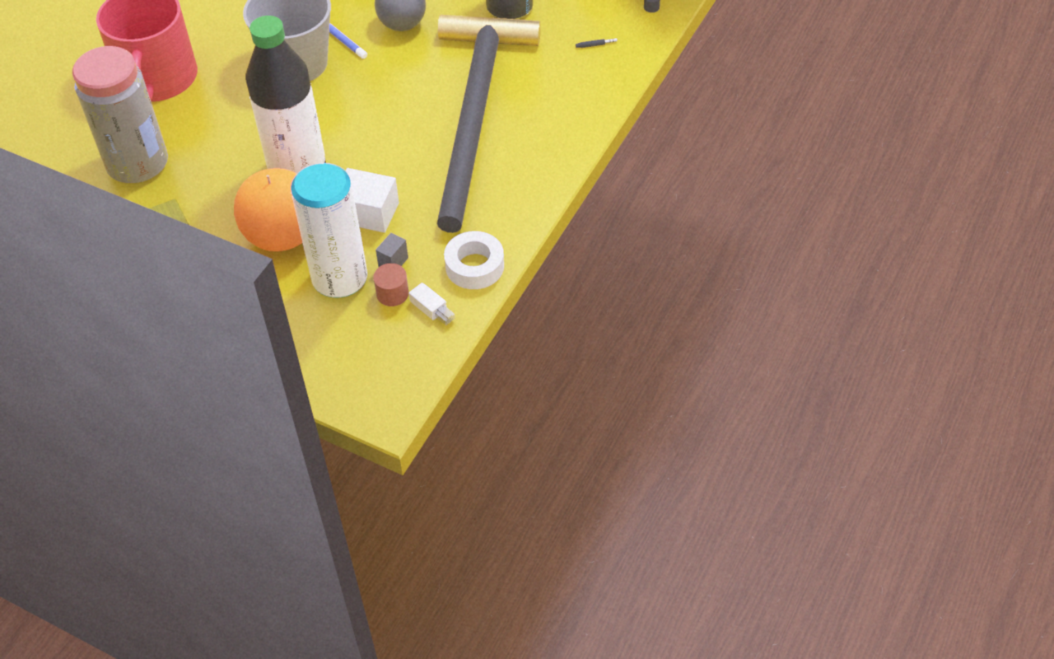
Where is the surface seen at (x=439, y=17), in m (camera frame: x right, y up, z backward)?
(-0.096, 0.340, -1.485)

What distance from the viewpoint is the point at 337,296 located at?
4.199 feet

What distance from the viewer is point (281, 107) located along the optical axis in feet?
4.192

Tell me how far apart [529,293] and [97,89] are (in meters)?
0.909

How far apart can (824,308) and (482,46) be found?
0.812 meters

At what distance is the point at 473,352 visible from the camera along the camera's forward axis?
4.105ft

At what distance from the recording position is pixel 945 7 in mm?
2447

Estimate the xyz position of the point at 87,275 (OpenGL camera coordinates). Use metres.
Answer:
(-0.296, 0.036, -0.915)

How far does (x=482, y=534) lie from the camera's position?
1.824 m

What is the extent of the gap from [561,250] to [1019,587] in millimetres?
824

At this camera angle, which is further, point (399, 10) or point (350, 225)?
point (399, 10)

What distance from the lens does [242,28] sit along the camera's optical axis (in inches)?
59.87

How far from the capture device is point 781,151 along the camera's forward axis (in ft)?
7.346

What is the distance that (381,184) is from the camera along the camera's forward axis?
132.3cm

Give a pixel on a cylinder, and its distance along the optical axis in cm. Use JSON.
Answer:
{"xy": [391, 284], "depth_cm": 126.1}

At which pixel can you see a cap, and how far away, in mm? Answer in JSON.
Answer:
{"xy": [651, 6], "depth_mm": 1515}

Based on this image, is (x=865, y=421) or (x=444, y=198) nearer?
(x=444, y=198)

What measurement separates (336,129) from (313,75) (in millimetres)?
82
